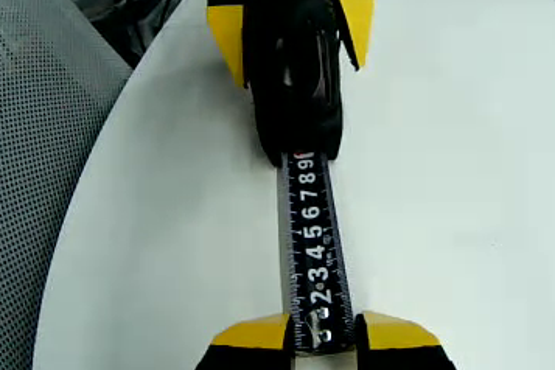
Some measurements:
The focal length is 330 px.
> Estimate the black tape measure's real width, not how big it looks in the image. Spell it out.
one inch
